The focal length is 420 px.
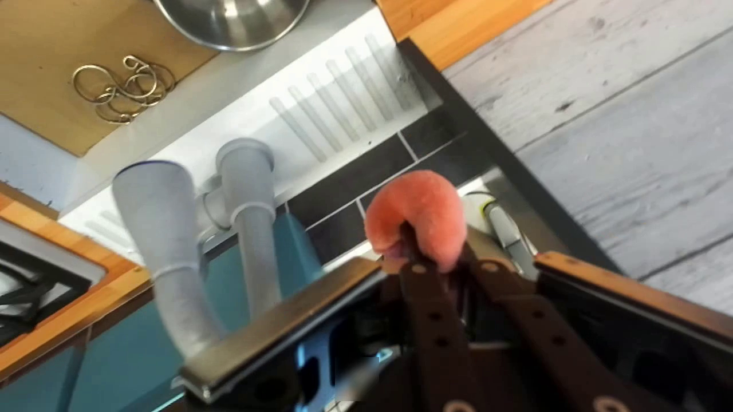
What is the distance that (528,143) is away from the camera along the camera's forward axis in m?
0.280

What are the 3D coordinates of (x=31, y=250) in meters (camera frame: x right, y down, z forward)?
(-0.281, 0.038, 0.354)

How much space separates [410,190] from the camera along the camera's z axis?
0.152m

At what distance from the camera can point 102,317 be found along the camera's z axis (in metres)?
0.455

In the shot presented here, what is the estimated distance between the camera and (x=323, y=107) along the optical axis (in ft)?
1.165

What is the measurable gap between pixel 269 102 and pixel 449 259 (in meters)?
0.249

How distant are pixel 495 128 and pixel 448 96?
0.045 m

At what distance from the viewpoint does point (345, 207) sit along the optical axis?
37.2cm

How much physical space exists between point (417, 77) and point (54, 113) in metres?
0.322

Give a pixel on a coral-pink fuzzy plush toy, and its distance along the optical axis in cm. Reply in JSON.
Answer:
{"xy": [421, 201], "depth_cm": 14.7}

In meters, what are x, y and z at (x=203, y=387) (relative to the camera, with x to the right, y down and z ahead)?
(-0.031, 0.035, 0.081)

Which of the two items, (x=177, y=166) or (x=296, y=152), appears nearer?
(x=177, y=166)

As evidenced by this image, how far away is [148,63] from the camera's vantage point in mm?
376

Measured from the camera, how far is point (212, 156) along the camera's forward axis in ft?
1.170

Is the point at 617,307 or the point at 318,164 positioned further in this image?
the point at 318,164

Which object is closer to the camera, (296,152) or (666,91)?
(666,91)

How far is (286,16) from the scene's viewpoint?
1.139 ft

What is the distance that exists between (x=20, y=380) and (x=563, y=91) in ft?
1.893
